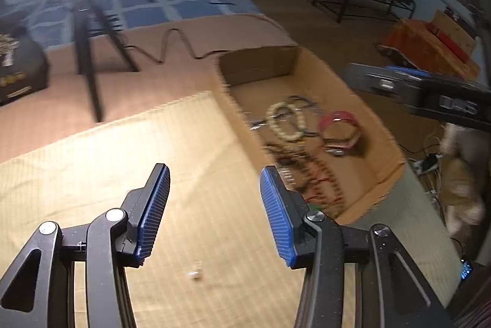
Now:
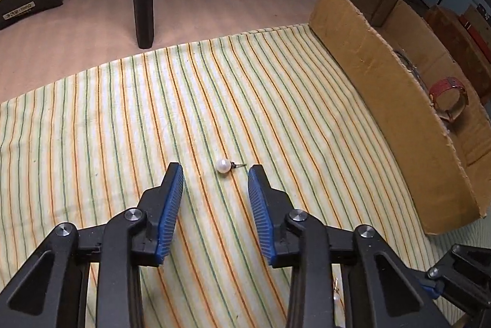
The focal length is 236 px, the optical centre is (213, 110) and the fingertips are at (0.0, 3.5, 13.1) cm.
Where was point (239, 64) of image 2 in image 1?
[152, 131]
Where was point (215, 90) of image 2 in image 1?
[137, 150]
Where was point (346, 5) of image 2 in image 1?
[218, 80]
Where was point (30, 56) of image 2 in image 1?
[30, 127]
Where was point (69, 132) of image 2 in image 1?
[57, 174]
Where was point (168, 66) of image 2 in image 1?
[110, 135]
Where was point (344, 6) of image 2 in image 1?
[218, 80]
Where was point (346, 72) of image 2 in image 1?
[233, 126]
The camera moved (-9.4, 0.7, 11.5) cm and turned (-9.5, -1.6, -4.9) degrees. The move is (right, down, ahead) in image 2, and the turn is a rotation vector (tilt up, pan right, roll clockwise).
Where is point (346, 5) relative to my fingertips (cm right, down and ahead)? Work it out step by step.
Match in image 1: (218, 80)
Lens distortion: too large to triangulate
Estimated depth ≈ 16.6 cm
Right of the camera ≈ 11.6 cm
Down from the camera ≈ -9.1 cm
Offset = (right, down, depth) - fingertips = (11.6, -9.1, 16.6) - (0.0, 3.5, 13.1) = (11.6, -12.6, 3.5) cm
Between the fingers? no
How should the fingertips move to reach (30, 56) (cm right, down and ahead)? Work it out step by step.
Match in image 1: (30, 127)
Lens distortion: too large to triangulate
Estimated depth ≈ 17.1 cm
Right of the camera ≈ -17.6 cm
Down from the camera ≈ -5.2 cm
Offset = (right, down, depth) - fingertips = (-17.6, -5.2, 17.1) - (0.0, 3.5, 13.1) = (-17.6, -8.7, 4.0) cm
Between the fingers? no
